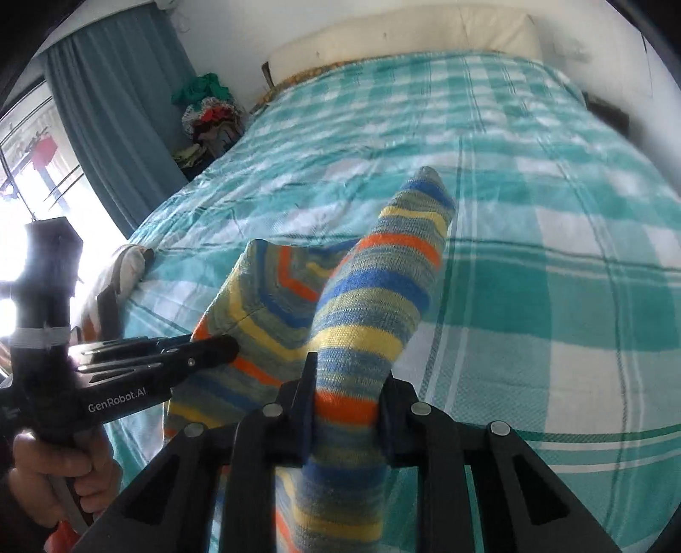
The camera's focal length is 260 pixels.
**Question:** Please tell me the depth of the surface at 306,314 as seen from the camera. Reply in plain English.
**Answer:** The depth at the surface at 306,314 is 0.198 m.

**Question:** So how far is the surface at 306,314 from the surface at 215,149? Reply in plain English.
**Answer:** The Euclidean distance from the surface at 306,314 to the surface at 215,149 measures 2.246 m.

**Question:** Estimate the distance between the camera and the surface at 404,139. Reply in plain English.
**Answer:** The estimated depth of the surface at 404,139 from the camera is 0.504 m.

**Question:** Tell me the distance between the camera and the surface at 215,149. Reply in plain English.
**Answer:** The surface at 215,149 sits 1.763 m from the camera.

**Question:** What's the camera depth reading for the surface at 255,379? Reply in plain English.
**Answer:** The camera sees the surface at 255,379 at a depth of 0.162 m.

